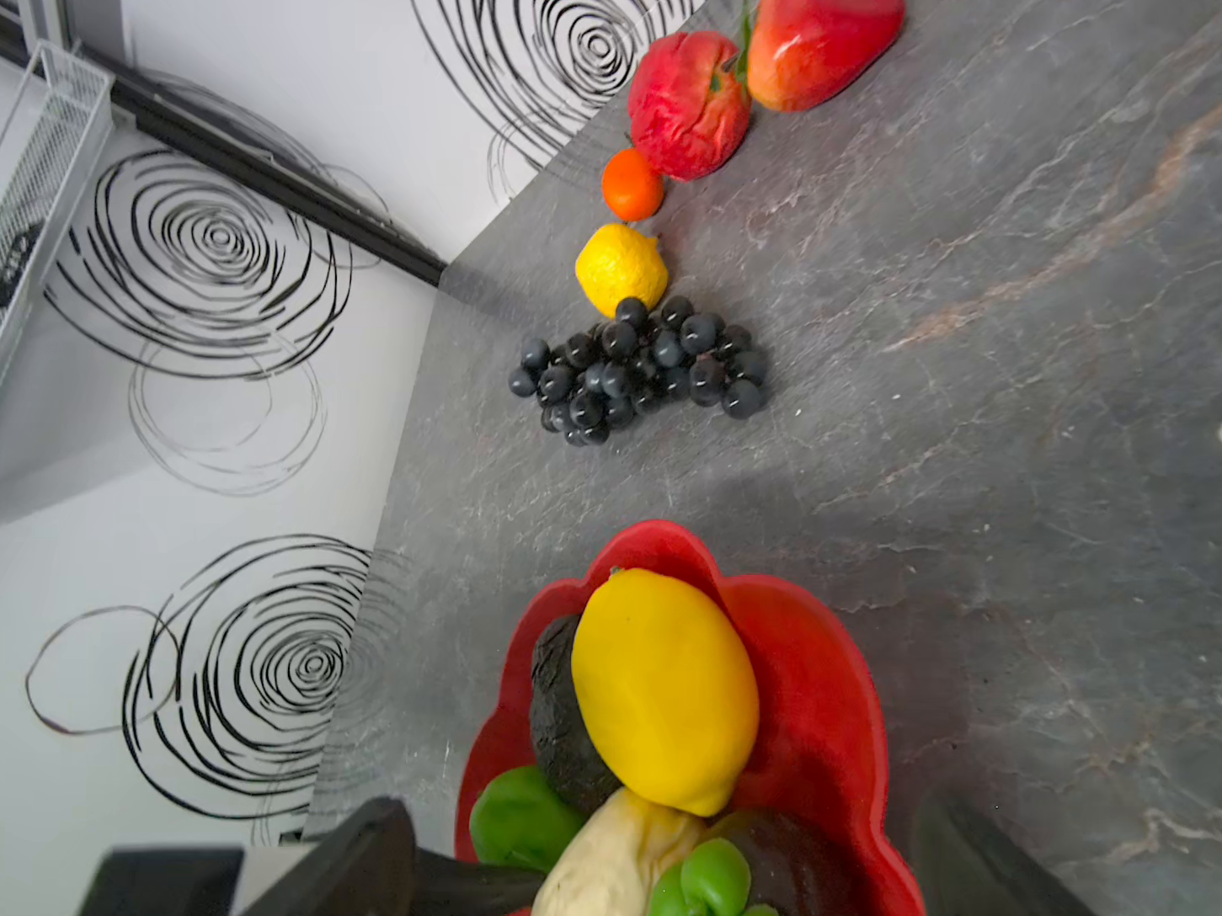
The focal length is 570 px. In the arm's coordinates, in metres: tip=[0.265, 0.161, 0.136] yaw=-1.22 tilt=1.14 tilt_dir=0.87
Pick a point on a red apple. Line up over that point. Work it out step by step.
Red apple: at (816, 37)
Spot straight below the gripper: (889, 813)
Error right in the picture ~ 0.013 m (as if seen from straight overhead; perspective puts the point's pixel left of the landing spot)
Error up in the picture ~ 0.309 m
Picture right, in the arm's axes = (cos(yaw), sin(yaw)) = (cos(-1.22), sin(-1.22)) = (0.344, -0.939)
Picture up, in the arm's axes = (-sin(yaw), cos(yaw)) = (0.939, 0.344)
Move = error right * picture right + error up * picture up = 0.013 * (0.344, -0.939) + 0.309 * (0.939, 0.344) = (0.295, 0.094) m
Goal = tip + move = (0.265, 0.161) + (0.295, 0.094) = (0.560, 0.255) m
Distance to move = sqrt(0.295**2 + 0.094**2) = 0.310 m
Lined up already (within 0.02 m)? 0.310 >= 0.02, so no
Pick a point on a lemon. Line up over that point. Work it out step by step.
Lemon: at (620, 265)
Spot straight below the gripper: (889, 813)
Error right in the picture ~ -0.125 m
Error up in the picture ~ 0.270 m
Picture right, in the arm's axes = (cos(yaw), sin(yaw)) = (cos(-1.22), sin(-1.22)) = (0.344, -0.939)
Picture up, in the arm's axes = (-sin(yaw), cos(yaw)) = (0.939, 0.344)
Move = error right * picture right + error up * picture up = -0.125 * (0.344, -0.939) + 0.270 * (0.939, 0.344) = (0.211, 0.210) m
Goal = tip + move = (0.265, 0.161) + (0.211, 0.210) = (0.476, 0.371) m
Distance to move = sqrt(0.211**2 + 0.210**2) = 0.298 m
Lined up already (within 0.02 m)? 0.298 >= 0.02, so no
